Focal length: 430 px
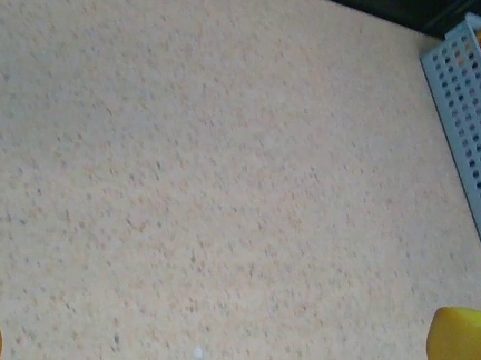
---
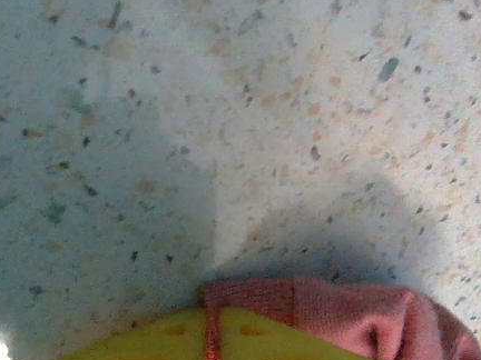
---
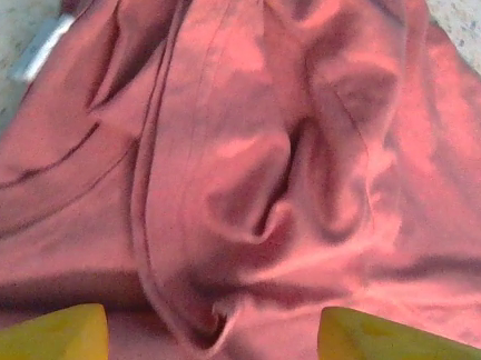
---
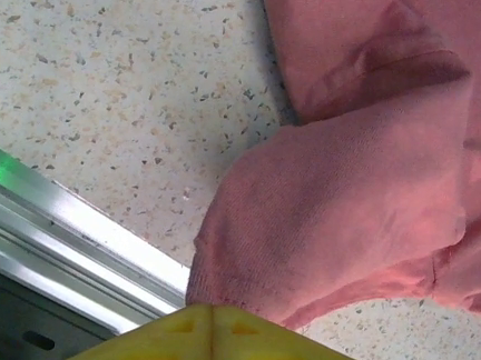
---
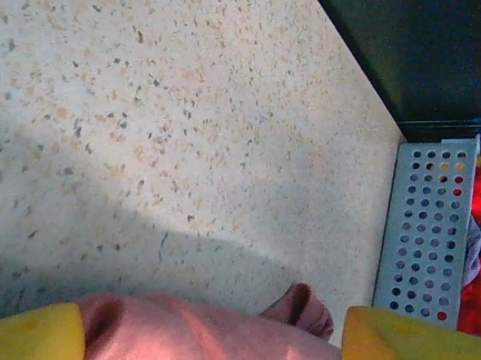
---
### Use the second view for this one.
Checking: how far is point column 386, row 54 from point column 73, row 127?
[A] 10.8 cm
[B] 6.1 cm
B

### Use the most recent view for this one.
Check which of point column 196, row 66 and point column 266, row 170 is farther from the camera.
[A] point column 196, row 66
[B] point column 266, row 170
B

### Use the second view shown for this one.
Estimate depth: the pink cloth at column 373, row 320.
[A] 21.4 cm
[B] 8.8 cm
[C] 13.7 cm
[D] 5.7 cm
B

